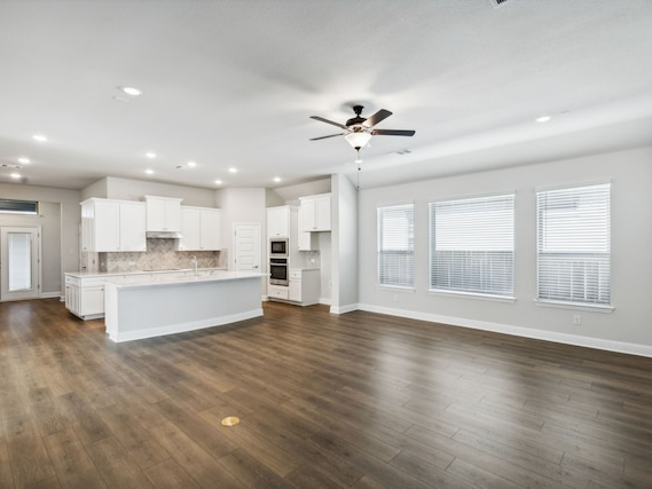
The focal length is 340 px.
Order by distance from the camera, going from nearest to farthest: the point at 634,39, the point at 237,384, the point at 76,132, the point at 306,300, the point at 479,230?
the point at 634,39, the point at 237,384, the point at 76,132, the point at 479,230, the point at 306,300

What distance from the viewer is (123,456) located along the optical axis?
2322mm

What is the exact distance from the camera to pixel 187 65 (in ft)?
9.15

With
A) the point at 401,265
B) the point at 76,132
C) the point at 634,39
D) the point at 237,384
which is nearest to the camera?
the point at 634,39

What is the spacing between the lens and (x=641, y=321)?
13.9 feet

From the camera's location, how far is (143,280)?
5.95 meters

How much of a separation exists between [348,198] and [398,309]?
2.55 metres

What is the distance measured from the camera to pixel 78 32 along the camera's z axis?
7.74 feet

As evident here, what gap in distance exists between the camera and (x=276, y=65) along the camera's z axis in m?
2.77

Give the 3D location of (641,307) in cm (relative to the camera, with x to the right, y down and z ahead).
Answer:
(409, 82, 425)

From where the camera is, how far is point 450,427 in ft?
8.59

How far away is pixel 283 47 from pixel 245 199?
21.6ft

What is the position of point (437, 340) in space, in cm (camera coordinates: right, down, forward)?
(167, 145, 501)

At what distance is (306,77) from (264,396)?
9.69 feet

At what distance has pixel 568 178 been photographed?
4.78 metres

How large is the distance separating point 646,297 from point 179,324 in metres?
6.75

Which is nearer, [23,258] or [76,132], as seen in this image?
[76,132]

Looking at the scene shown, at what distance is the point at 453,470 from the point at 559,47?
3.04 meters

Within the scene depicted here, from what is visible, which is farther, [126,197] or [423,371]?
[126,197]

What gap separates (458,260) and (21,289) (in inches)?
423

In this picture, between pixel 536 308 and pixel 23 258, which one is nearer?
pixel 536 308

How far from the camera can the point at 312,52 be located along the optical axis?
2560mm

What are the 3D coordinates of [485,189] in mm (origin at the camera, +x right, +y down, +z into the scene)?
(2712, -935, 5645)
